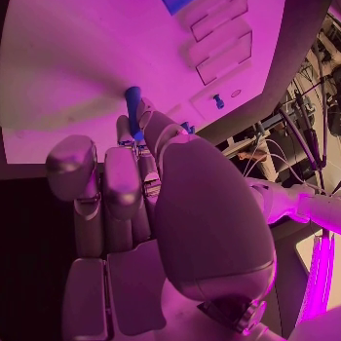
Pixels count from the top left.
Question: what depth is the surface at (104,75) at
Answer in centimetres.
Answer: The camera is 10.4 centimetres from the surface at (104,75).

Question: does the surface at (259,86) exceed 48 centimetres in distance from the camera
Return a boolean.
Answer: false

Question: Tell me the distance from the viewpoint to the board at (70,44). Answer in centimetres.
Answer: The board at (70,44) sits about 6.3 centimetres away.

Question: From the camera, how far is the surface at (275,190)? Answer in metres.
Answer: The depth is 0.294 metres.

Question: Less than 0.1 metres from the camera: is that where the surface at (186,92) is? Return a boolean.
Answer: false

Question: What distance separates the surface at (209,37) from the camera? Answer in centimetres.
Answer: 9.1 centimetres or so.

